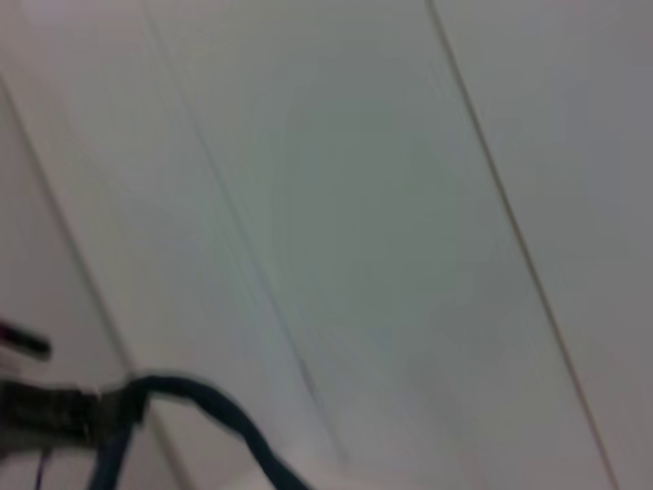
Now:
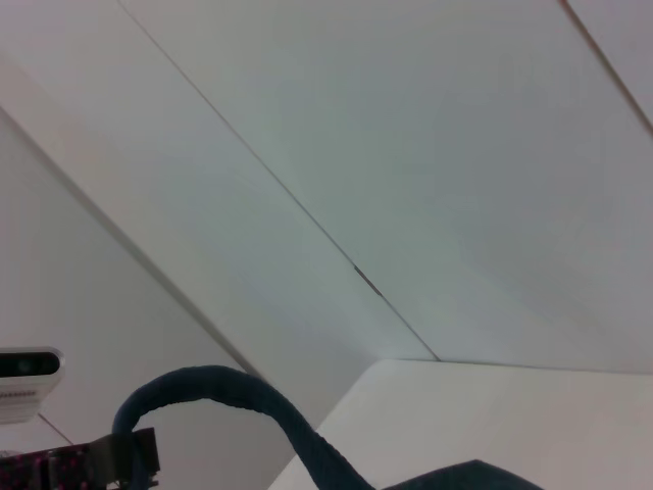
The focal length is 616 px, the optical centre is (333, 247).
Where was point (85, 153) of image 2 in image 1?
[88, 178]
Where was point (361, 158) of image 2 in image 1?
[338, 260]
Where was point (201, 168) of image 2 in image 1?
[196, 225]
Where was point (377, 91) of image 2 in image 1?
[367, 213]
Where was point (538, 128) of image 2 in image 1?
[478, 280]
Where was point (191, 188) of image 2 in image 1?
[179, 238]
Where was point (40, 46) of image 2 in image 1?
[91, 80]
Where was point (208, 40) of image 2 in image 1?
[245, 130]
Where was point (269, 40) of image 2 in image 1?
[296, 148]
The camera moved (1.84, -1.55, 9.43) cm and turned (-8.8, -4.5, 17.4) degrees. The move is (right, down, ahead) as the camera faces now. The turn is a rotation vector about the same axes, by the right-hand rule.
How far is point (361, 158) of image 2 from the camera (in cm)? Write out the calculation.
In image 1: (338, 260)
Lens distortion: small
Without the rotation = (338, 260) rotated by (8.8, 4.5, -17.4) degrees = (375, 157)
Parallax in x = 375 - 361 = 14 px
Pixels from centre = 375 - 333 = 42 px
Depth = (focal length * move right - pixels from centre * move ahead) / parallax = (616 * 1.84 - 42 * 9.43) / 14 = (1133.44 - 396.06) / 14 = 737.38 / 14 = 52.7 cm
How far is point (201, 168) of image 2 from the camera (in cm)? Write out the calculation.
In image 1: (196, 225)
Lens distortion: small
Without the rotation = (196, 225) rotated by (8.8, 4.5, -17.4) degrees = (229, 166)
Parallax in x = 229 - 201 = 28 px
Pixels from centre = 229 - 333 = -104 px
Depth = (focal length * move right - pixels from centre * move ahead) / parallax = (616 * 1.84 - (-104) * 9.43) / 28 = (1133.44 - (-980.72)) / 28 = 2114.16 / 28 = 75.5 cm
